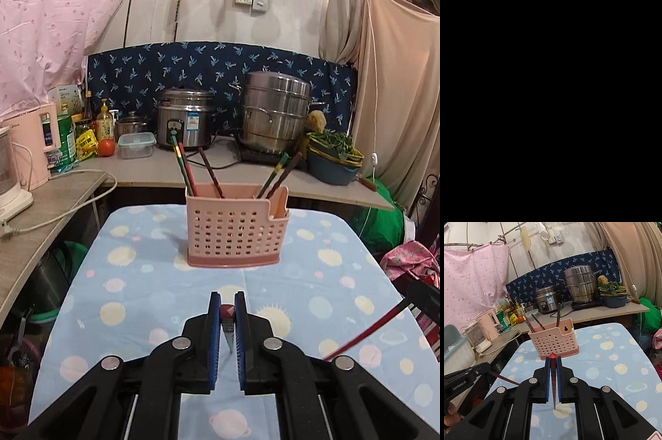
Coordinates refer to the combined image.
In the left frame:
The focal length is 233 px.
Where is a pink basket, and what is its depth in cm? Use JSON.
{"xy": [236, 226], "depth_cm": 39.9}
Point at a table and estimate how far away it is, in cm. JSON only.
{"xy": [159, 279], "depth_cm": 40.5}
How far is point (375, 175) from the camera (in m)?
1.196
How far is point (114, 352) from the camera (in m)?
0.278
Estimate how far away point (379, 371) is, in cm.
26.8
